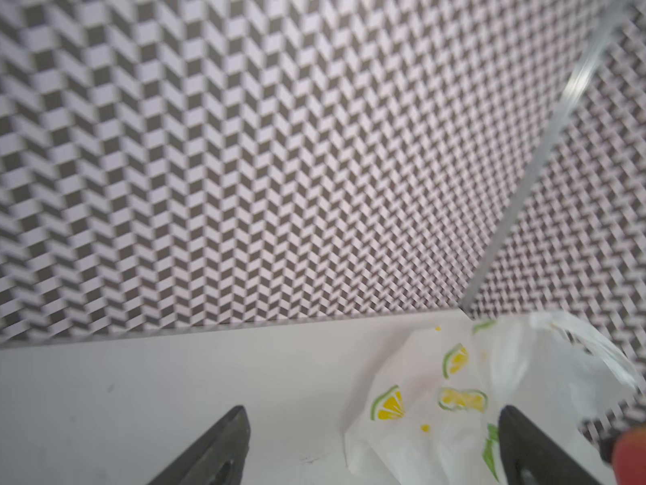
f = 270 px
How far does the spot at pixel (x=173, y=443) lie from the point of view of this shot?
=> 397 mm
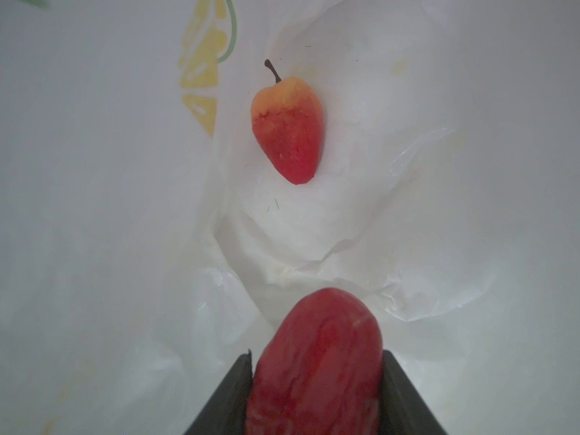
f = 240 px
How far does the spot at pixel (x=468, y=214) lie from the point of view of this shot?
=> 155 mm
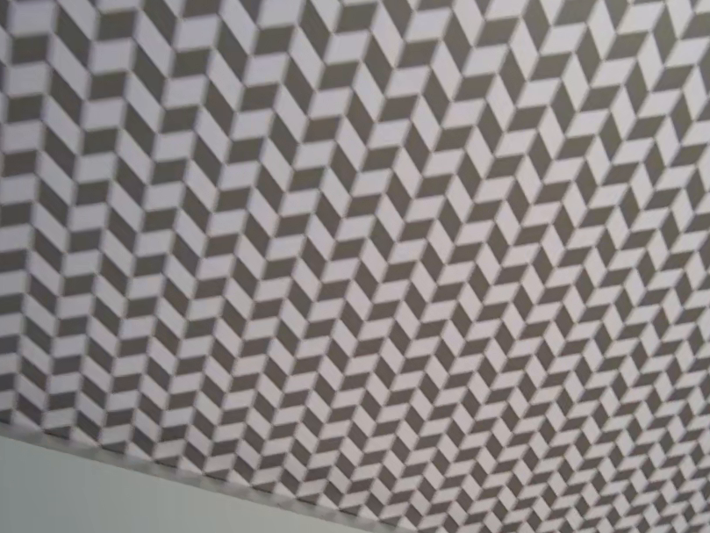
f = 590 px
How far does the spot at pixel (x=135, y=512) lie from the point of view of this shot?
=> 547 mm
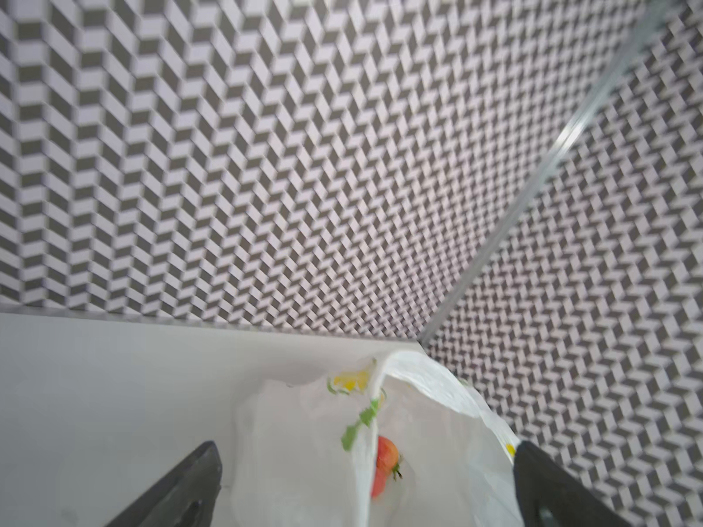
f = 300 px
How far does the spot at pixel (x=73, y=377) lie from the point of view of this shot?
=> 400 mm
